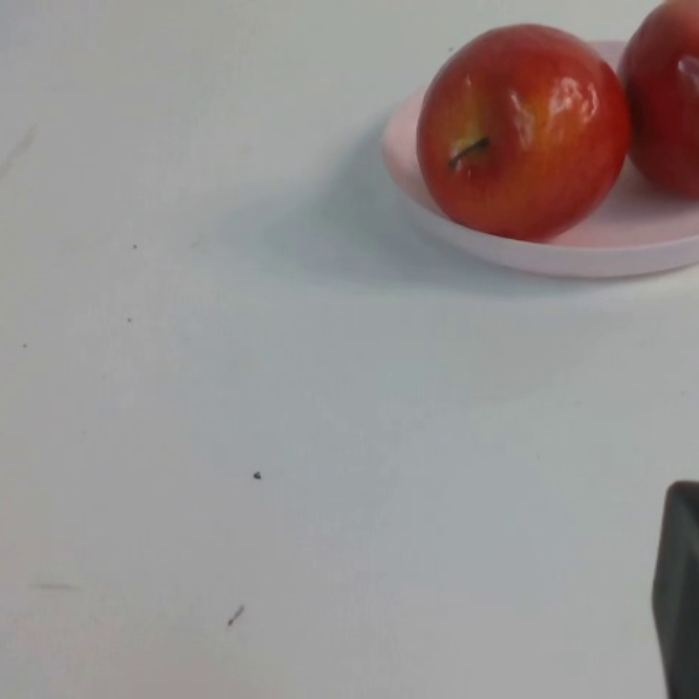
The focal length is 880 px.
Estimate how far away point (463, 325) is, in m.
0.334
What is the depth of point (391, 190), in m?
0.409
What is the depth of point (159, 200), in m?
0.420
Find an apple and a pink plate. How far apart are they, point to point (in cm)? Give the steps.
Apple: pixel (524, 117), depth ≈ 30.5 cm
Pink plate: pixel (644, 232), depth ≈ 35.8 cm
Offset across the image ≈ 6.5 cm
Depth offset = 35.8 - 30.5 = 5.3 cm
Total distance = sqrt(offset across the image^2 + depth offset^2) = sqrt(6.5^2 + 5.3^2) = 8.4 cm
